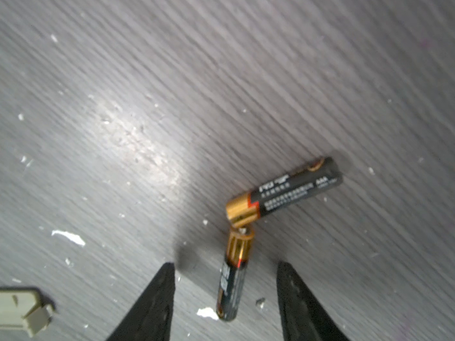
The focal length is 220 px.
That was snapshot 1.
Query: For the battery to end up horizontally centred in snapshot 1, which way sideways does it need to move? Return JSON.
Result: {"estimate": "left"}
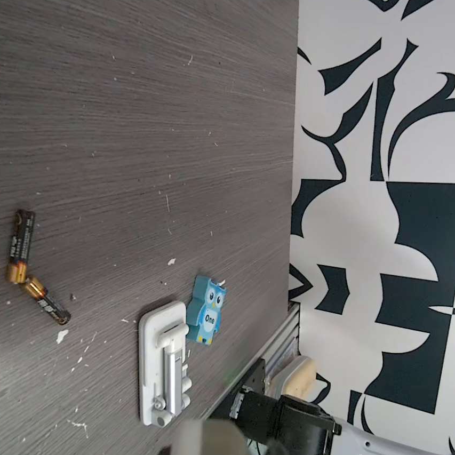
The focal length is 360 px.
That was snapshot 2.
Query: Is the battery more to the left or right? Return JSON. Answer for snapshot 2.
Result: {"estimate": "left"}
